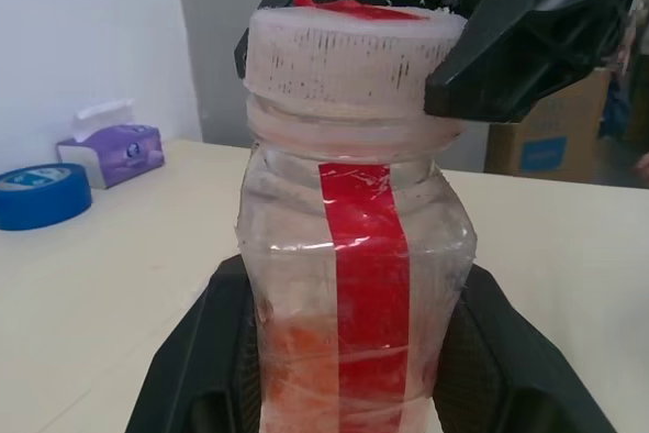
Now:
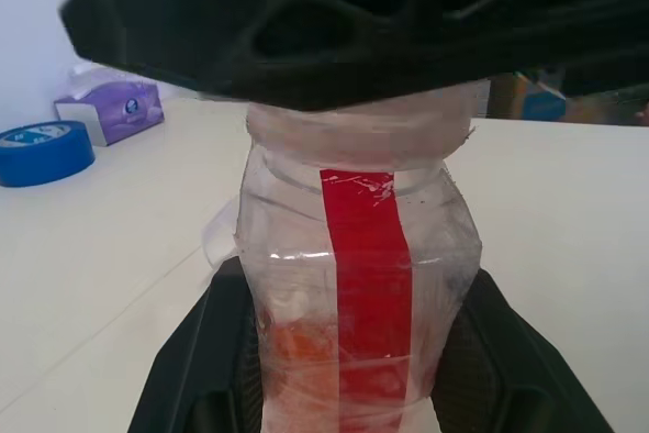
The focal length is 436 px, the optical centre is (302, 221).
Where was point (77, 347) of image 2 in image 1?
[62, 411]
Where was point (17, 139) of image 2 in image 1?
[16, 181]
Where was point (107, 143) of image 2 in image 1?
[106, 186]
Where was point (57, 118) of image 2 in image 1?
[58, 160]
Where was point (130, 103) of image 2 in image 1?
[131, 147]
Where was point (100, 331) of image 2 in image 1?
[88, 393]
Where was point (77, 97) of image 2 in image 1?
[79, 139]
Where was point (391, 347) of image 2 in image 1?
on the gripper
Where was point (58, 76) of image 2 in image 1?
[64, 118]
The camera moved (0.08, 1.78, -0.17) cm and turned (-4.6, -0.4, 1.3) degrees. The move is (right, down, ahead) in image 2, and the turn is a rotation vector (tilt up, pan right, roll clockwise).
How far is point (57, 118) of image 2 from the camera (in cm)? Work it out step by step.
Same point in image 1: (58, 160)
Lens distortion: small
Corrected for the turn = (58, 160) rotated by (4.6, 0.4, -1.3) degrees = (57, 130)
Disparity in y = 130 − 118 = 12 px
Pixels from centre = 130 − 221 = -91 px
Depth = (focal length × move down − pixels from centre × move ahead) ÷ disparity = (436 × 1.78 − (-91) × (-0.17)) ÷ 12 = (776.08 − 15.47) ÷ 12 = 760.61 ÷ 12 = 63.4 cm
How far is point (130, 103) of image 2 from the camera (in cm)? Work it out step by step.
Same point in image 1: (131, 147)
Lens distortion: small
Corrected for the turn = (131, 147) rotated by (4.6, 0.4, -1.3) degrees = (130, 115)
Disparity in y = 115 − 103 = 12 px
Pixels from centre = 115 − 221 = -106 px
Depth = (focal length × move down − pixels from centre × move ahead) ÷ disparity = (436 × 1.78 − (-106) × (-0.17)) ÷ 12 = (776.08 − 18.02) ÷ 12 = 758.06 ÷ 12 = 63.2 cm
